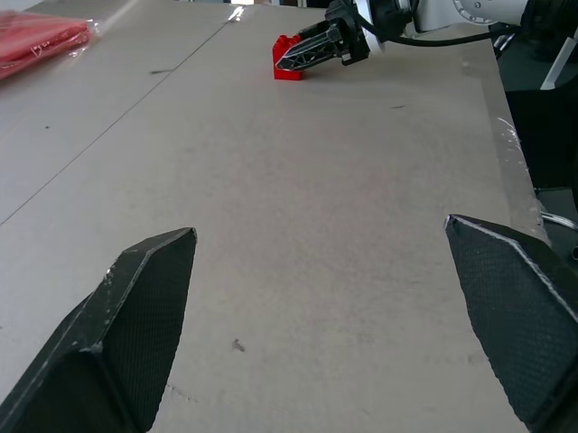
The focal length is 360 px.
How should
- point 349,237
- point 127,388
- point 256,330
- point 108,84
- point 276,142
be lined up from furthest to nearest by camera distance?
point 108,84
point 276,142
point 349,237
point 256,330
point 127,388

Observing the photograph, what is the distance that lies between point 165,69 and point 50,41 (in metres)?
0.16

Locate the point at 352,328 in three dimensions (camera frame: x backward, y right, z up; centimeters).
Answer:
(-19.5, 3.5, -6.1)

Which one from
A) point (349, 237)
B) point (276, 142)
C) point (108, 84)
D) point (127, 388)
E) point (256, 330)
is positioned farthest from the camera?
point (108, 84)

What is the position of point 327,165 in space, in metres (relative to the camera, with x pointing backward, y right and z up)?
(-0.297, 0.032, 0.044)

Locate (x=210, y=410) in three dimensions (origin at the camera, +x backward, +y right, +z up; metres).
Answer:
(-0.168, -0.037, -0.092)

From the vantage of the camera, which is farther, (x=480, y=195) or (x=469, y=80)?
(x=469, y=80)

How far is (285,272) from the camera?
22.3 centimetres

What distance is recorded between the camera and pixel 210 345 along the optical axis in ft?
0.62

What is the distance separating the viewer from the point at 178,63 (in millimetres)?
445

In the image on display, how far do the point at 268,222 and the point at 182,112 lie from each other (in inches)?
7.13

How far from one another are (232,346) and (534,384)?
151 millimetres

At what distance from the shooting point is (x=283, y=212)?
26.1cm

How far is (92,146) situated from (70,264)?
13.9 centimetres

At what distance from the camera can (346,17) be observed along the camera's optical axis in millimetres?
362

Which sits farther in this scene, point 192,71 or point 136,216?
point 192,71

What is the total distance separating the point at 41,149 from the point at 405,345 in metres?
0.34

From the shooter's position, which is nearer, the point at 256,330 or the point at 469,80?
the point at 256,330

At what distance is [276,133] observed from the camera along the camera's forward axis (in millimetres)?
331

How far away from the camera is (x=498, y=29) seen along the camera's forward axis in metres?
0.34

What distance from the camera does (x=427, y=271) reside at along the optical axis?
22.0 centimetres

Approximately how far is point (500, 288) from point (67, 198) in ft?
0.98

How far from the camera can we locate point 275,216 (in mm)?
258
